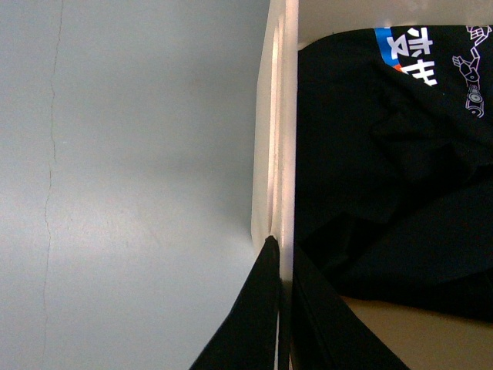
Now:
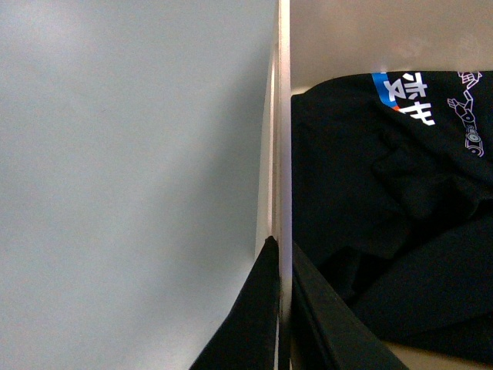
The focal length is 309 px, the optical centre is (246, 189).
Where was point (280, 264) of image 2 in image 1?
on the gripper
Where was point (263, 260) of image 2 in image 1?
on the gripper
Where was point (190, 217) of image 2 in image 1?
[182, 334]
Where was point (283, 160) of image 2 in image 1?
moved
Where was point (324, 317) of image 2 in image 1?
on the gripper
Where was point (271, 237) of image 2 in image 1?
on the gripper
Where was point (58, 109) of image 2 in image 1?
out of view
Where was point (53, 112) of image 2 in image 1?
out of view
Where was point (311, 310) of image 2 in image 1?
on the gripper
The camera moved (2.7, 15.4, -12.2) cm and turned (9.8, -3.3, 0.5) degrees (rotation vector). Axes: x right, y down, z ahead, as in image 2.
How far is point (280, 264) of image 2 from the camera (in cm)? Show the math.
Match in image 1: it moves with the camera, so can't triangulate
Depth ≈ 8.1 cm
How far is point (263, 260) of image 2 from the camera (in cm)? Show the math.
Match in image 1: it moves with the camera, so can't triangulate
Depth ≈ 8.2 cm
